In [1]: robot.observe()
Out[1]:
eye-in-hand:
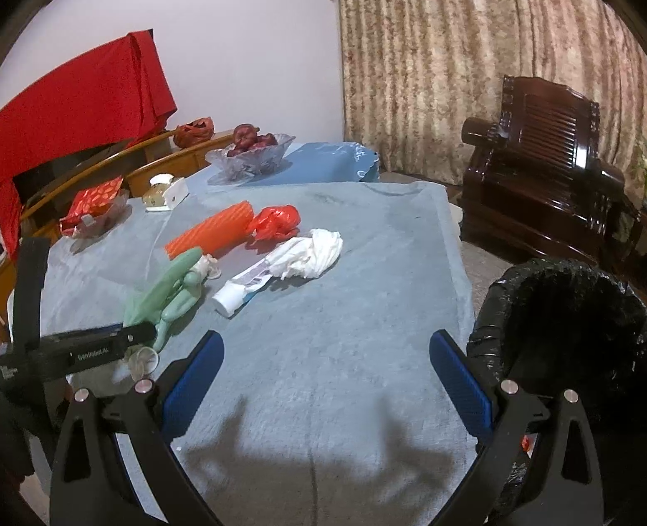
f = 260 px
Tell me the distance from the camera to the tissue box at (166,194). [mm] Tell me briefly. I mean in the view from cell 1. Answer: 529 millimetres.
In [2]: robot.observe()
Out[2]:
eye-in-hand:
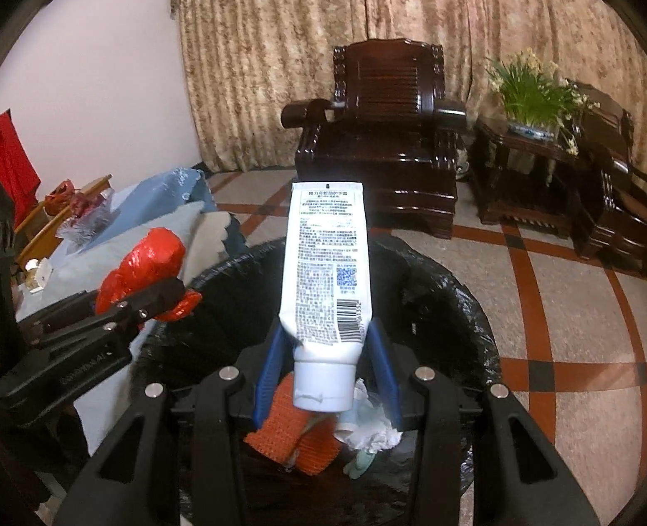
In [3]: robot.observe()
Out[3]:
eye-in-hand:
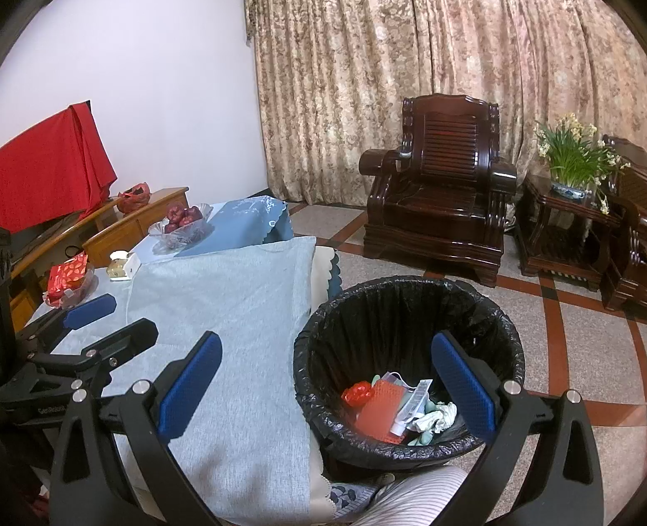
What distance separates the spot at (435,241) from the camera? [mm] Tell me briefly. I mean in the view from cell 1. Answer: That's 277 millimetres.
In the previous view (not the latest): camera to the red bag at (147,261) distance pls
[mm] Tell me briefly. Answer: 128 millimetres from the camera.
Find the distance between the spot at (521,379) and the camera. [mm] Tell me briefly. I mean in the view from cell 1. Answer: About 282 millimetres from the camera.
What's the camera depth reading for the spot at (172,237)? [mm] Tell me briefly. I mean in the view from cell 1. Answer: Estimated at 415 millimetres.
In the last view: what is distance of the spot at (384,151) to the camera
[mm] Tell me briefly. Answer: About 1279 millimetres.
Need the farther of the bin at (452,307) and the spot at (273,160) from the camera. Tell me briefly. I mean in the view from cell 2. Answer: The spot at (273,160) is the more distant one.
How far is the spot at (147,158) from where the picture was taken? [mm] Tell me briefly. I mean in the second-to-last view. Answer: The camera is 1671 millimetres from the spot at (147,158).
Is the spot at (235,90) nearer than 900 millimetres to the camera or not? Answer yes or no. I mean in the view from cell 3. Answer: No.
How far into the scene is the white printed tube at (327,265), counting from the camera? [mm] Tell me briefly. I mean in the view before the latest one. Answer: Roughly 132 millimetres from the viewpoint.
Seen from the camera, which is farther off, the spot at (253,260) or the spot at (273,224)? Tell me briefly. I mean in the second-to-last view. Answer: Farther: the spot at (273,224)
